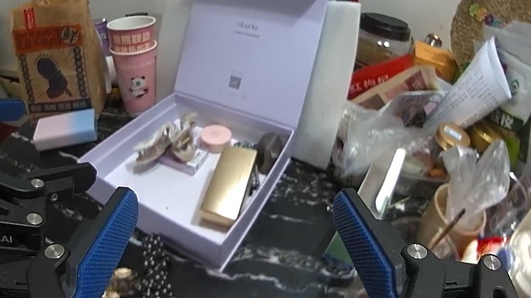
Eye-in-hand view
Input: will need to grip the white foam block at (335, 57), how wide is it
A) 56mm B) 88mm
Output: A
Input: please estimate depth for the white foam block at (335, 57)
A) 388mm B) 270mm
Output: A
